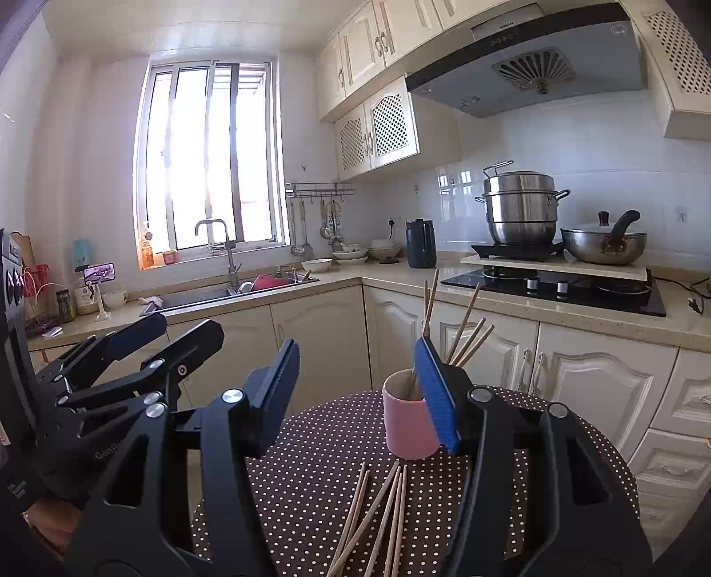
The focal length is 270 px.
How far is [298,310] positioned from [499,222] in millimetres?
886

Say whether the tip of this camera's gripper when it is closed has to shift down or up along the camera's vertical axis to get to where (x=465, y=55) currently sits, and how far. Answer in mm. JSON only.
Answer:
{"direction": "up", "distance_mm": 785}

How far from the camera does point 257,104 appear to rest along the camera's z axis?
1586 mm

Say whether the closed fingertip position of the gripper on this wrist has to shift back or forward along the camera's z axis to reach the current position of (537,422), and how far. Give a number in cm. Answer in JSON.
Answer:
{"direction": "back", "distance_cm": 6.5}

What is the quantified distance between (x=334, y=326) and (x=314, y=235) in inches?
30.44

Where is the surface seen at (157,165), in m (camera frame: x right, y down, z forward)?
(-1.266, -0.712, 1.288)

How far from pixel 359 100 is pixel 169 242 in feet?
4.78

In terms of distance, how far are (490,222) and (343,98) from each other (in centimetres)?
116.7

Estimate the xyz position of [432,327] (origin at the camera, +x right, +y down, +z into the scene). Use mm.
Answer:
(283, 186, 967)

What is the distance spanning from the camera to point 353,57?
4.059 feet

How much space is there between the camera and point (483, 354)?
2.587ft

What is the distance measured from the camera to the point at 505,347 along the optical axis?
714 millimetres

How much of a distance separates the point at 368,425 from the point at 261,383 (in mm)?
402

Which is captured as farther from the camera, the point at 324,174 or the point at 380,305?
the point at 324,174

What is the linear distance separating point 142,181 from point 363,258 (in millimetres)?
1551

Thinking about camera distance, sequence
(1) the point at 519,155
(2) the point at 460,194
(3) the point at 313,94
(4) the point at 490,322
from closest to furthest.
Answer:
1. (4) the point at 490,322
2. (1) the point at 519,155
3. (2) the point at 460,194
4. (3) the point at 313,94

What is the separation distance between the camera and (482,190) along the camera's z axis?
1343 mm

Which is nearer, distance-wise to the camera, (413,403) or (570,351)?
(413,403)

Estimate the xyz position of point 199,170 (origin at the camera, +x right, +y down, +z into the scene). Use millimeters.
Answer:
(-1005, -689, 1448)

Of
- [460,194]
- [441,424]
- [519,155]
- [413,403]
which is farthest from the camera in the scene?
[460,194]

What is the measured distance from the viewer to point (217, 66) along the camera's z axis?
1.34 m

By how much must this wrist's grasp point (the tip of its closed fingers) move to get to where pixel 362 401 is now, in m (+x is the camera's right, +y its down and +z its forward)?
(0.012, 0.206, 0.363)

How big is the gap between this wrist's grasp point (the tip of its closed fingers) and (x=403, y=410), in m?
0.23

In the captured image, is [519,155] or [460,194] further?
[460,194]

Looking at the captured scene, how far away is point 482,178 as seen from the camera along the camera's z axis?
131.8cm

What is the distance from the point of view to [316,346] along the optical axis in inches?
47.92

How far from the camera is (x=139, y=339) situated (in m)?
0.14
